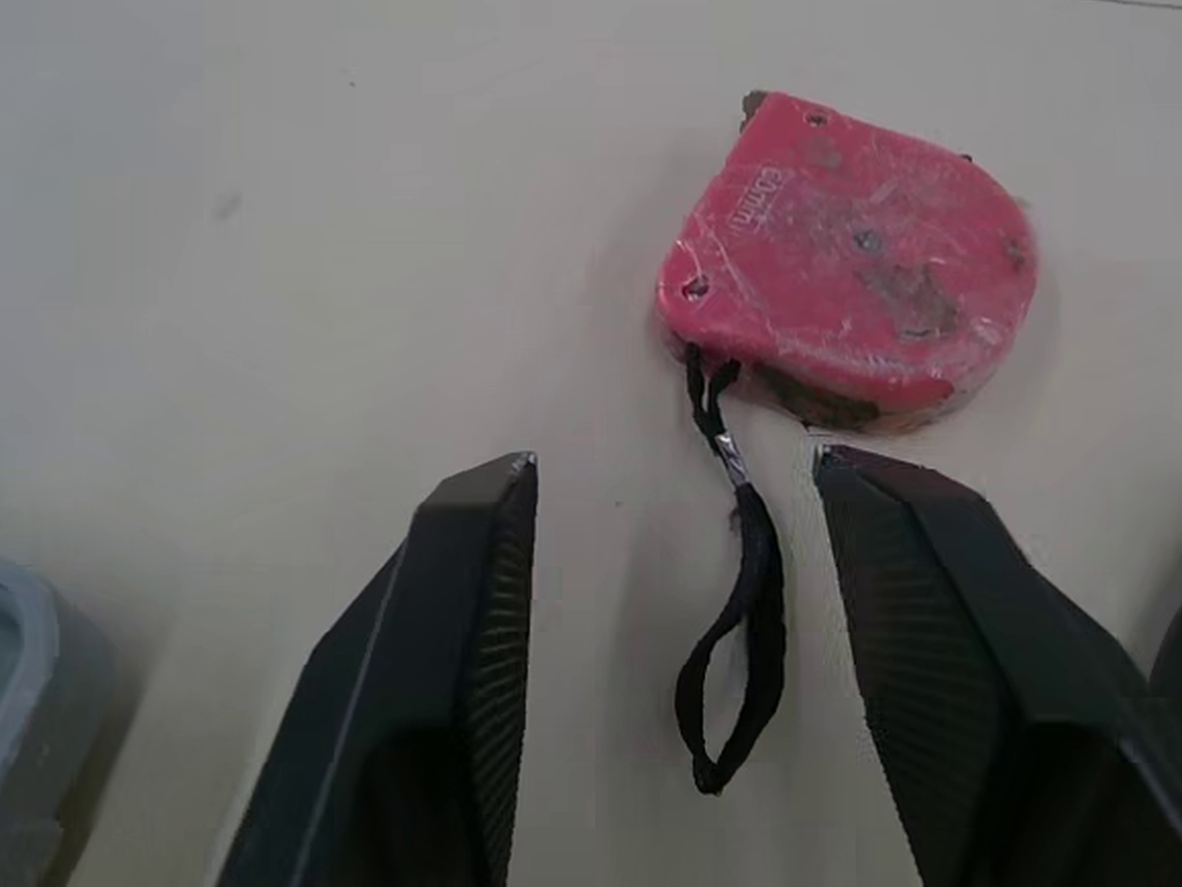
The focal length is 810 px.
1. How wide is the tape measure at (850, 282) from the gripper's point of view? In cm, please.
5.7 centimeters
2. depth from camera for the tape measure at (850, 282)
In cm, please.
13.3 centimeters
